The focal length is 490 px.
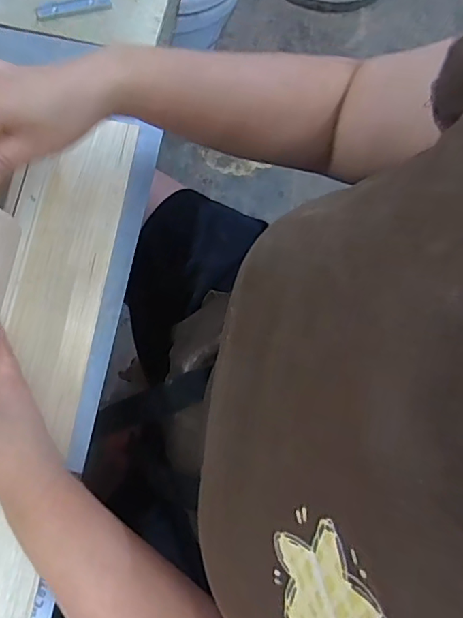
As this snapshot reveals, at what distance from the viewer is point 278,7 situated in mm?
1381

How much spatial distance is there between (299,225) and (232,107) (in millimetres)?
110

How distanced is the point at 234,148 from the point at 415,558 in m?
0.277

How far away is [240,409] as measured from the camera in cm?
25.1

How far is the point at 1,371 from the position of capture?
299mm

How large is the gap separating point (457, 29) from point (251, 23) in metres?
0.668

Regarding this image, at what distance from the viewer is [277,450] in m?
0.228

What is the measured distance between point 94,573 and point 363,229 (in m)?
0.231

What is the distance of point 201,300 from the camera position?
1.615 feet

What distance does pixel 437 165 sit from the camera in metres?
0.233

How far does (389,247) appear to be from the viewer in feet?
0.745

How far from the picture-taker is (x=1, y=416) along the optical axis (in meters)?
0.284

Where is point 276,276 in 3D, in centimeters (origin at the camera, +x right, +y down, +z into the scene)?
(1.6, -2.0, 26.6)

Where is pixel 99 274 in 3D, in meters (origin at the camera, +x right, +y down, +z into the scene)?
(-0.112, -0.031, 0.378)

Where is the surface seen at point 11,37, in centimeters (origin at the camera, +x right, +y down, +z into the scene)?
(-23.2, -28.7, 44.5)

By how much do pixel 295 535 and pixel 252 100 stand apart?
0.256 meters

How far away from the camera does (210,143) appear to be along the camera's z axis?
356 mm
